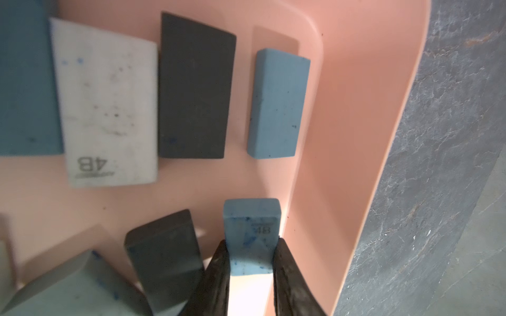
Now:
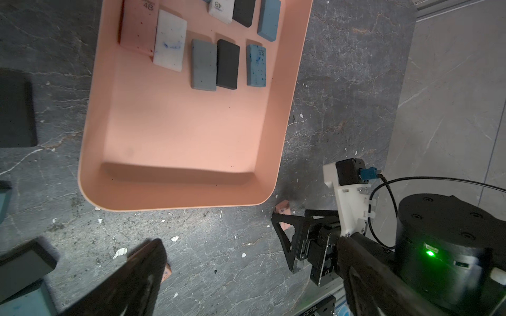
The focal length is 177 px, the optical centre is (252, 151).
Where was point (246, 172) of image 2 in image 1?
out of view
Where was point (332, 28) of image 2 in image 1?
[425, 58]
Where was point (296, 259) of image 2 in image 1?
out of view
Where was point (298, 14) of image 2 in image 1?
[362, 97]
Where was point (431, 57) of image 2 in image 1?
out of view
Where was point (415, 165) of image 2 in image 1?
out of view
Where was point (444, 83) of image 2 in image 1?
out of view
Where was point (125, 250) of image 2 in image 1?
out of view
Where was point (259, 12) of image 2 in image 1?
[252, 104]
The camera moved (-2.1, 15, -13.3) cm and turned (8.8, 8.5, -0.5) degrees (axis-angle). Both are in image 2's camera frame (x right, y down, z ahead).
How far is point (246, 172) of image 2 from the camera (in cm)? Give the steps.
In image 1: out of view, so can't triangulate
Depth ≈ 24.2 cm
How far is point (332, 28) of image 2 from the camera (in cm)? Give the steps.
In image 1: (425, 58)
Lens distortion: small, but non-square pixels can throw off triangulation
Depth ≈ 29.9 cm
